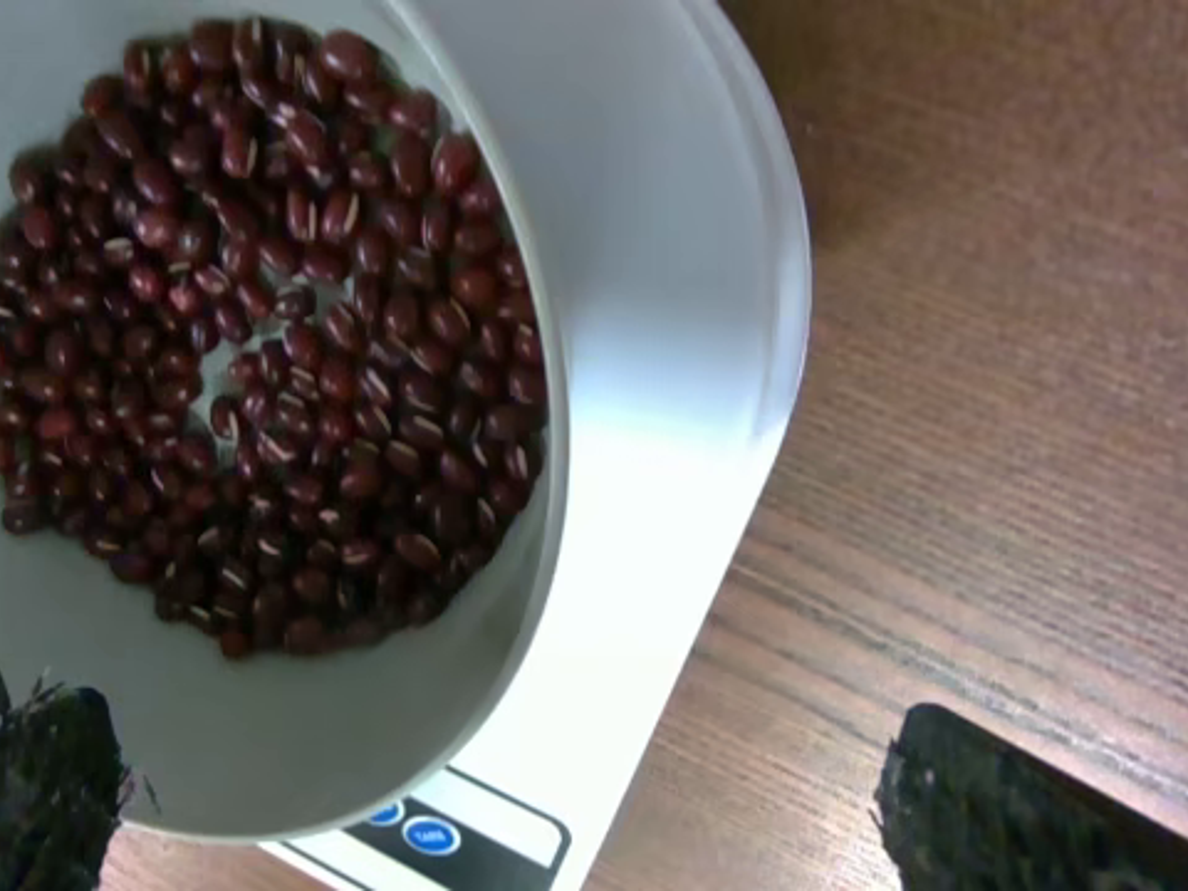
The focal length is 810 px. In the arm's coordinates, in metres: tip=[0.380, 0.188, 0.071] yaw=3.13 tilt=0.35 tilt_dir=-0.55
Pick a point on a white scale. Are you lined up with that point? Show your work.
White scale: at (681, 293)
Where the gripper would land: (590, 590)
Error right in the image ~ 0.013 m
Error up in the image ~ 0.049 m
Image right, in the arm's axes = (cos(yaw), sin(yaw)) = (cos(3.13), sin(3.13)) = (-1.000, 0.012)
Image up, in the arm's axes = (-sin(yaw), cos(yaw)) = (-0.012, -1.000)
Move = error right * image right + error up * image up = 0.013 * (-1.000, 0.012) + 0.049 * (-0.012, -1.000) = (-0.014, -0.049) m
Target = tip + move = (0.380, 0.188) + (-0.014, -0.049) = (0.366, 0.139) m
Distance to move = sqrt((-0.014)**2 + (-0.049)**2) = 0.051 m
Lined up (within 0.02 m)? 0.051 >= 0.02, so no
